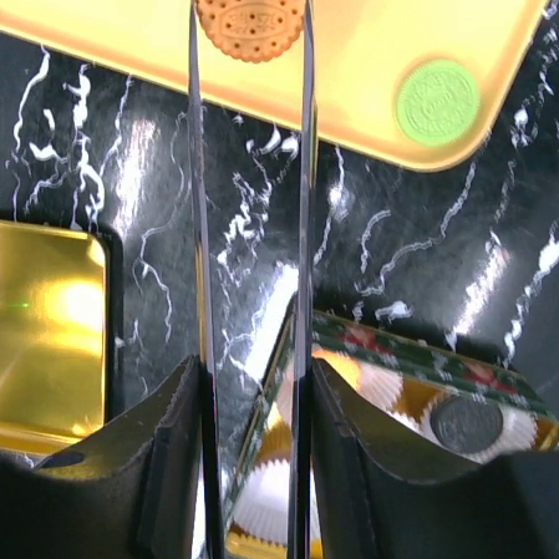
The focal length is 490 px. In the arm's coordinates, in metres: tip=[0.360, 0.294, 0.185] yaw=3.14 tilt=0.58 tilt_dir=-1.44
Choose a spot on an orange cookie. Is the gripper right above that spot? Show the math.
Orange cookie: at (249, 30)
Where the gripper would land: (281, 256)
Gap right in the picture ≈ -0.009 m
Gap up in the picture ≈ 0.110 m
Picture right, in the arm's axes = (cos(yaw), sin(yaw)) = (cos(3.14), sin(3.14)) = (-1.000, 0.002)
Picture up, in the arm's axes = (-sin(yaw), cos(yaw)) = (-0.002, -1.000)
Move = gap right × picture right + gap up × picture up = -0.009 × (-1.000, 0.002) + 0.110 × (-0.002, -1.000) = (0.009, -0.110) m
New position = tip + move = (0.360, 0.294) + (0.009, -0.110) = (0.369, 0.184) m
Length of the move = √(0.009² + (-0.110)²) = 0.110 m
Lined up (within 0.02 m)? 0.110 ≥ 0.02, so no
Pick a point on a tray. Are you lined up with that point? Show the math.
Tray: at (374, 42)
Where the gripper would land: (281, 256)
Gap right in the picture ≈ 0.051 m
Gap up in the picture ≈ 0.120 m
Picture right, in the arm's axes = (cos(yaw), sin(yaw)) = (cos(3.14), sin(3.14)) = (-1.000, 0.002)
Picture up, in the arm's axes = (-sin(yaw), cos(yaw)) = (-0.002, -1.000)
Move = gap right × picture right + gap up × picture up = 0.051 × (-1.000, 0.002) + 0.120 × (-0.002, -1.000) = (-0.051, -0.120) m
New position = tip + move = (0.360, 0.294) + (-0.051, -0.120) = (0.309, 0.174) m
Length of the move = √((-0.051)² + (-0.120)²) = 0.130 m
Lined up (within 0.02 m)? 0.130 ≥ 0.02, so no
